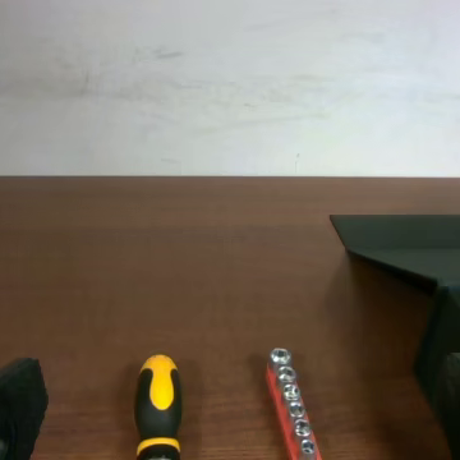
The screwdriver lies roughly 17.7 cm from the fingertips.
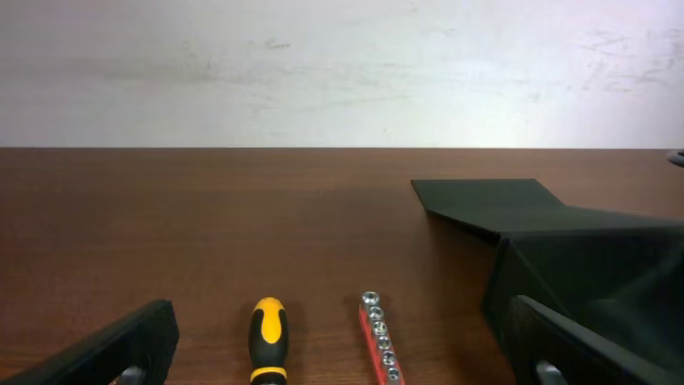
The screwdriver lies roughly 18.4 cm from the fingertips.
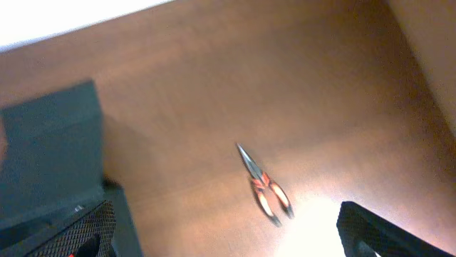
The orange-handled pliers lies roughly 38.8 cm from the fingertips.
